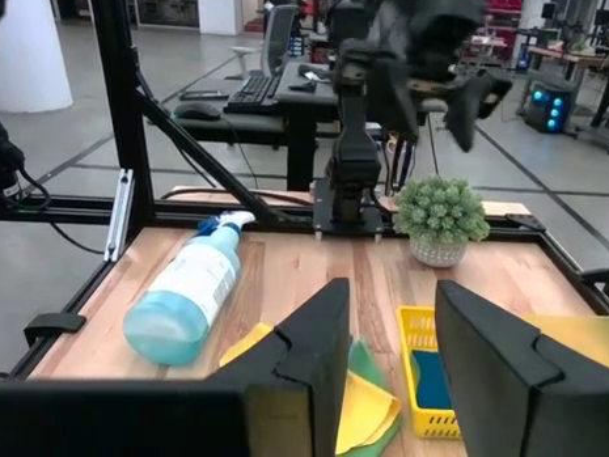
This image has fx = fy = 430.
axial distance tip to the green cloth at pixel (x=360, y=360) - 31 centimetres
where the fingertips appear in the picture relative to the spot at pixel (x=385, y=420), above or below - Above
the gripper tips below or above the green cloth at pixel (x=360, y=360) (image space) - Above
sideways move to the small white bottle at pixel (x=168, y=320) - Left: 21 centimetres
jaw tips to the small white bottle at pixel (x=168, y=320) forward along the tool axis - 29 centimetres
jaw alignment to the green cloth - Left: 0 centimetres; down: 27 centimetres
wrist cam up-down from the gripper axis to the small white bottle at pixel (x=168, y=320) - Down: 20 centimetres
